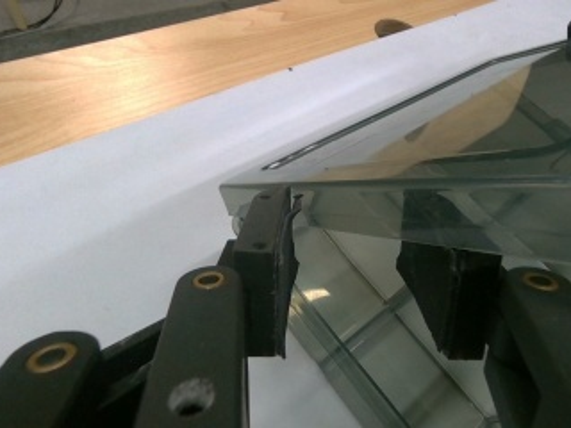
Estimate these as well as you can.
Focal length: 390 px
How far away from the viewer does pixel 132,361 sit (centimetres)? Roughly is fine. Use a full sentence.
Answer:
Pixel 132,361 has a depth from the camera of 7 cm.
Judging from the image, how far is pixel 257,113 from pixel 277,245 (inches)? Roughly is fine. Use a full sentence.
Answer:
distance from pixel 257,113 to pixel 277,245 is roughly 7 in
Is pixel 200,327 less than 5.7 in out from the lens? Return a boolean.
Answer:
true
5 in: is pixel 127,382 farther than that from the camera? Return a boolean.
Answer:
false
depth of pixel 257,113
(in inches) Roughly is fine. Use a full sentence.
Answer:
Relative to the camera, pixel 257,113 sits at a depth of 10 in.
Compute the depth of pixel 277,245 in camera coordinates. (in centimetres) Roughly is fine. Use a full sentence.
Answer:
Looking through the camera, pixel 277,245 is about 8 cm away.
